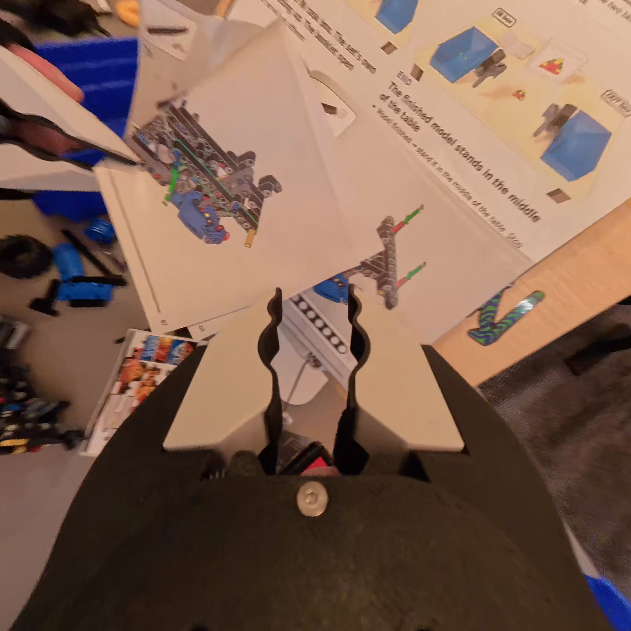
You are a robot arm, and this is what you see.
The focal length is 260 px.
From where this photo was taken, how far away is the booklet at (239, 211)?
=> 154 millimeters
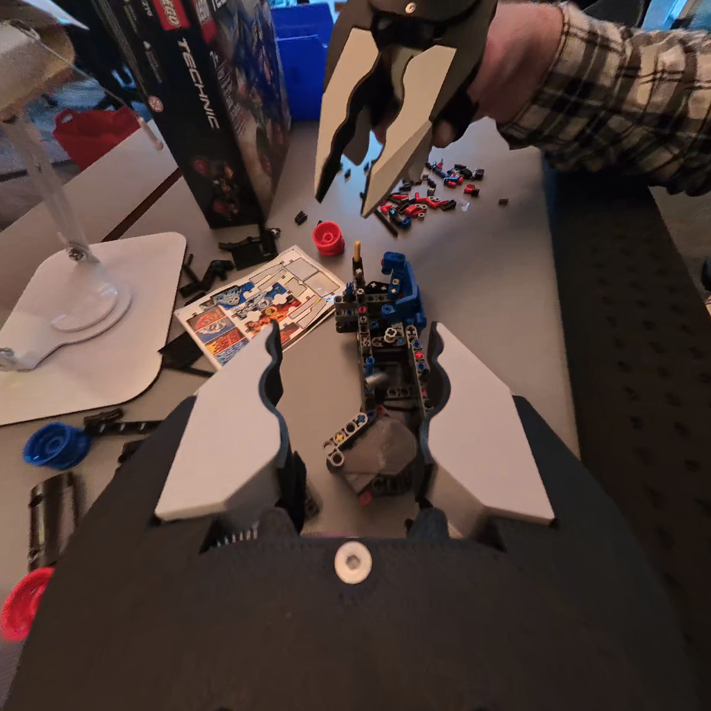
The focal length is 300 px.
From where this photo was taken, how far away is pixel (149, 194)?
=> 419 millimeters
